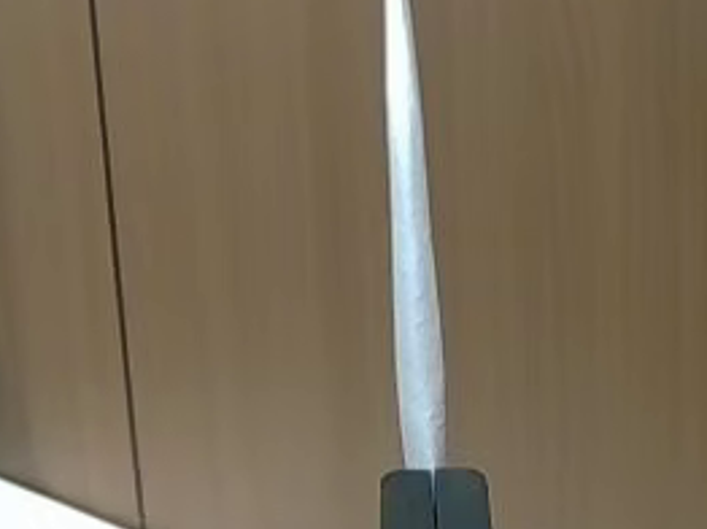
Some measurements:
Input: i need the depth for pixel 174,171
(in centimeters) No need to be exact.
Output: 63 centimeters.
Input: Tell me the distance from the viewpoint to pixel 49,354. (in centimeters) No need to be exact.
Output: 76 centimeters.
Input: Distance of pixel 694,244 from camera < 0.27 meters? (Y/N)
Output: N.
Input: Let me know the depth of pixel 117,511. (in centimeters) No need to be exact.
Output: 73 centimeters.
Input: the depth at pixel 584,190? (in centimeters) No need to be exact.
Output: 45 centimeters.
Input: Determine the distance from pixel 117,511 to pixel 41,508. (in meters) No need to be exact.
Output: 0.07 meters.
